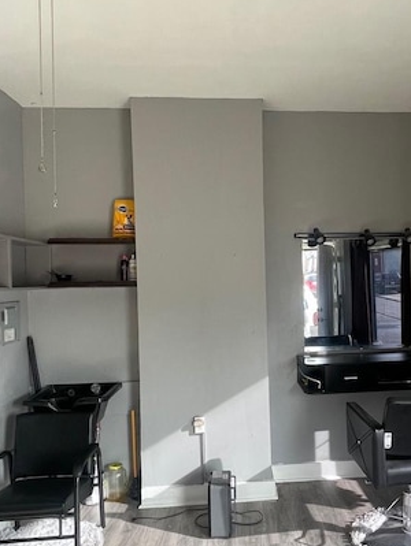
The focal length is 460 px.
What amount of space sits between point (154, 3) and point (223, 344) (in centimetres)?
202

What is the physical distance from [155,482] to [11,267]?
1687 mm

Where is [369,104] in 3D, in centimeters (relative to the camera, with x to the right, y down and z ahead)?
(124, -124, 335)

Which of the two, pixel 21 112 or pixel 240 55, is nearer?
pixel 240 55

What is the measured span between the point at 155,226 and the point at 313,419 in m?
1.84

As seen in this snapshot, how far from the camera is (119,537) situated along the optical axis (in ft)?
9.31

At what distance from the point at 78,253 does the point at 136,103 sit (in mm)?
1145

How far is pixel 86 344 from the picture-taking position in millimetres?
3541

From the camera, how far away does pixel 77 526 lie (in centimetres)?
241

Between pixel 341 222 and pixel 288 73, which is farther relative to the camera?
pixel 341 222

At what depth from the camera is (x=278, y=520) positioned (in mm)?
2839

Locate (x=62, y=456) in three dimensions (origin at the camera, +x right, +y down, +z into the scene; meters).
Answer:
(-0.83, 1.12, 2.93)

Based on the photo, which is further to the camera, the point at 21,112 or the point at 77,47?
the point at 21,112

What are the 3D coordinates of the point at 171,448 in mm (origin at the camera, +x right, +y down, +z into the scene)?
(-200, 1222, 3223)

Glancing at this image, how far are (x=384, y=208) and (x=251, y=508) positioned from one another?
2.40 meters

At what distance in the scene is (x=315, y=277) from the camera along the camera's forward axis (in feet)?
11.4

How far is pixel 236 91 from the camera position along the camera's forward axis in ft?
10.4

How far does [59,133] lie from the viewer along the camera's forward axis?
361cm

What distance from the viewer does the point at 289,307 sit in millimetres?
3470

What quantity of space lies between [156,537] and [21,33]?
2.87m

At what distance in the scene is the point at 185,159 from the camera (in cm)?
327
